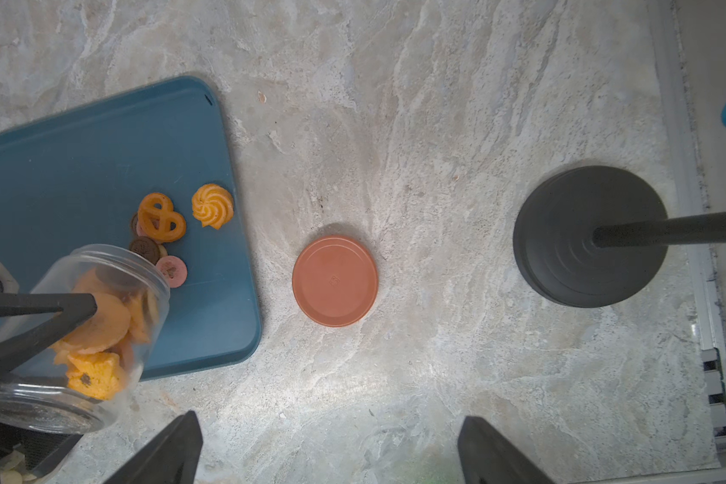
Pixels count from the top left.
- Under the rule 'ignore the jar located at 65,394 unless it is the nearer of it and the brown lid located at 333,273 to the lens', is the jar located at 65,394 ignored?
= no
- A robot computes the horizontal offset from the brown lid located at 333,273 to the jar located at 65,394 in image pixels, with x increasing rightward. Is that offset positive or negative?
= negative
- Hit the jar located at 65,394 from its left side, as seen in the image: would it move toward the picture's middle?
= yes
